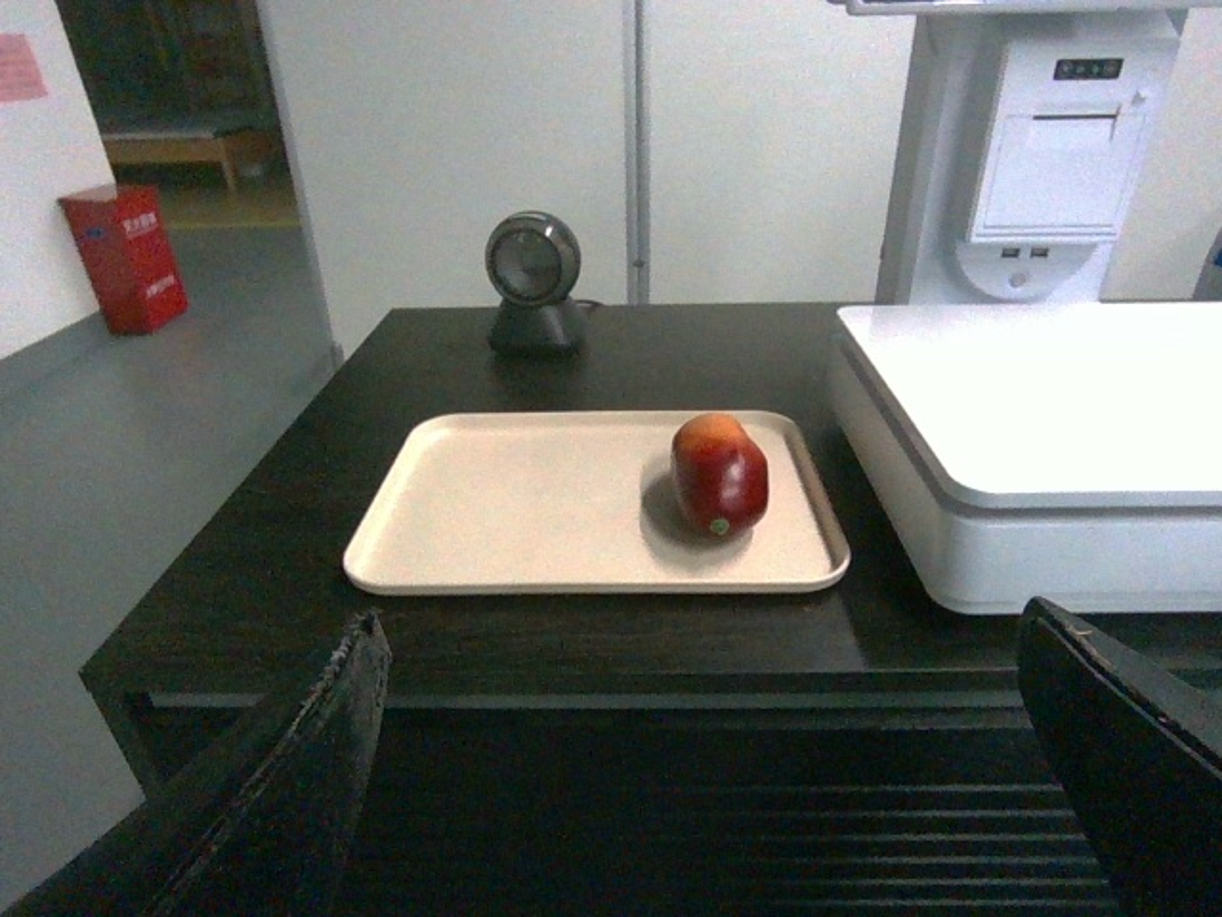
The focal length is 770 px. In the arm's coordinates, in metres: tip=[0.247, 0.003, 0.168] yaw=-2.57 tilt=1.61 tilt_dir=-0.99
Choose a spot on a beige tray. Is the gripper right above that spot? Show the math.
Beige tray: at (514, 507)
Going straight down, the gripper lands: below the image
Error right in the image ≈ -0.087 m
Error up in the image ≈ 0.371 m
Image right, in the arm's axes = (cos(yaw), sin(yaw)) = (cos(-2.57), sin(-2.57)) = (-0.841, -0.541)
Image up, in the arm's axes = (-sin(yaw), cos(yaw)) = (0.541, -0.841)
Move = error right * image right + error up * image up = -0.087 * (-0.841, -0.541) + 0.371 * (0.541, -0.841) = (0.274, -0.265) m
Goal = tip + move = (0.247, 0.003) + (0.274, -0.265) = (0.521, -0.262) m
Distance to move = sqrt(0.274^2 + (-0.265)^2) = 0.381 m
Lined up (within 0.02 m)? 0.381 >= 0.02, so no
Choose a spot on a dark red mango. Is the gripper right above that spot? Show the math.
Dark red mango: at (718, 474)
Going straight down, the gripper lands: below the image
Error right in the image ≈ 0.045 m
Error up in the image ≈ 0.327 m
Image right, in the arm's axes = (cos(yaw), sin(yaw)) = (cos(-2.57), sin(-2.57)) = (-0.841, -0.541)
Image up, in the arm's axes = (-sin(yaw), cos(yaw)) = (0.541, -0.841)
Move = error right * image right + error up * image up = 0.045 * (-0.841, -0.541) + 0.327 * (0.541, -0.841) = (0.139, -0.299) m
Goal = tip + move = (0.247, 0.003) + (0.139, -0.299) = (0.386, -0.296) m
Distance to move = sqrt(0.139^2 + (-0.299)^2) = 0.330 m
Lined up (within 0.02 m)? 0.330 >= 0.02, so no
